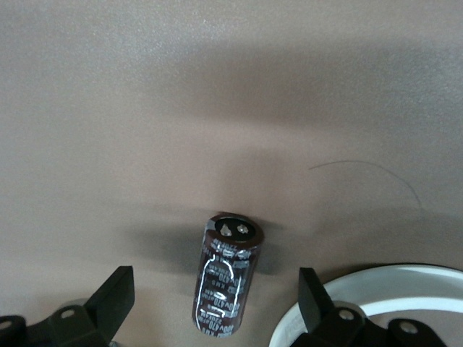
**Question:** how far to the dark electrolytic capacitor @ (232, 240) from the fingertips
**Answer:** 1.8 in.

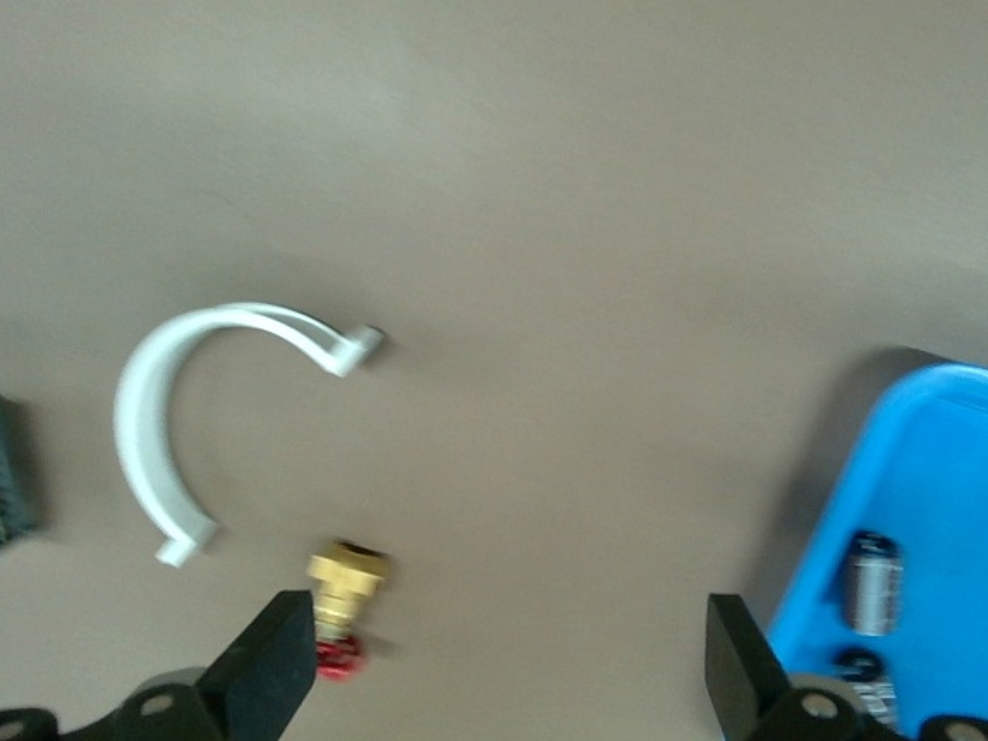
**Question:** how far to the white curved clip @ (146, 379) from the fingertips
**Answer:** 12.5 in.

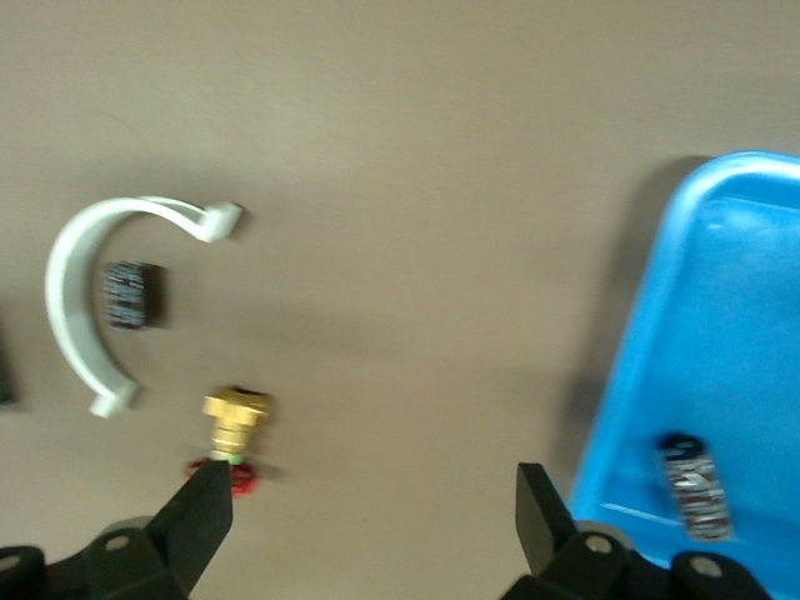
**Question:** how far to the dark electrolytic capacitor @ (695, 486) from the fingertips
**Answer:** 9.2 in.

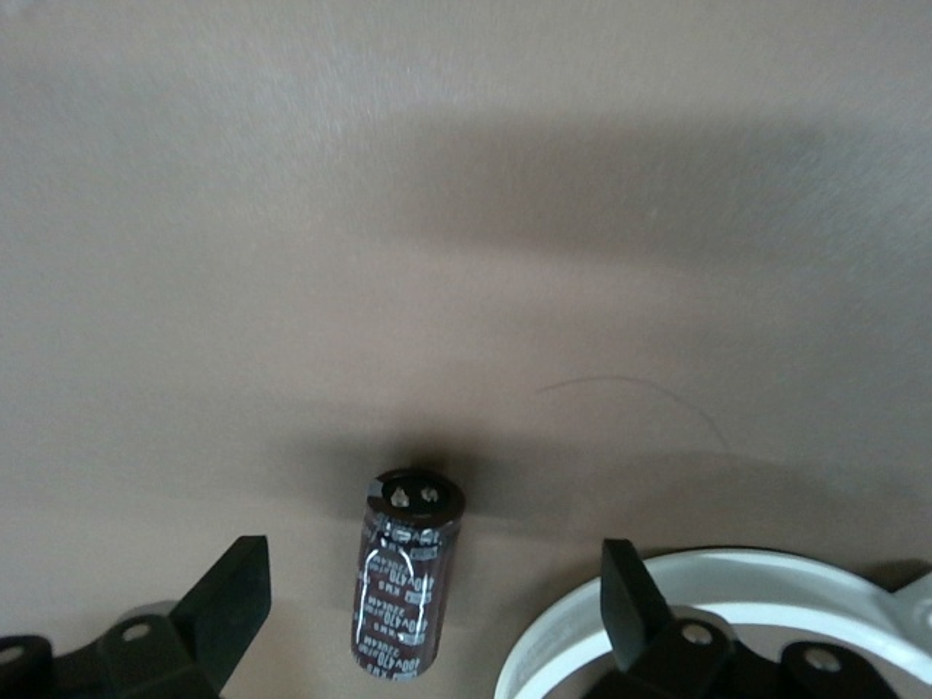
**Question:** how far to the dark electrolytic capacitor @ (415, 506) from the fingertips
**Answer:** 0.7 in.

